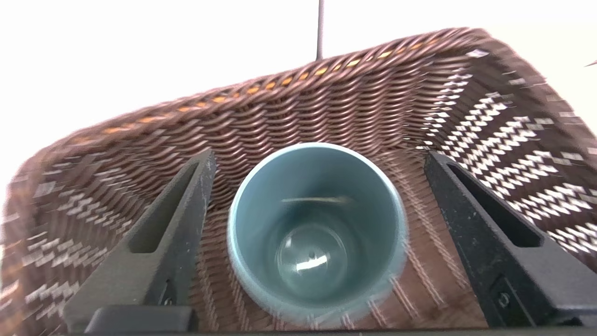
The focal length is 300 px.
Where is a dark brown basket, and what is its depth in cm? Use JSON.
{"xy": [438, 91], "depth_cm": 22.4}
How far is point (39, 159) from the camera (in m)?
0.166
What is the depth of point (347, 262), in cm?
18.7
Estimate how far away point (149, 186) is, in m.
0.218
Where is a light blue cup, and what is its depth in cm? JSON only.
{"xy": [318, 232], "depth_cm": 20.0}
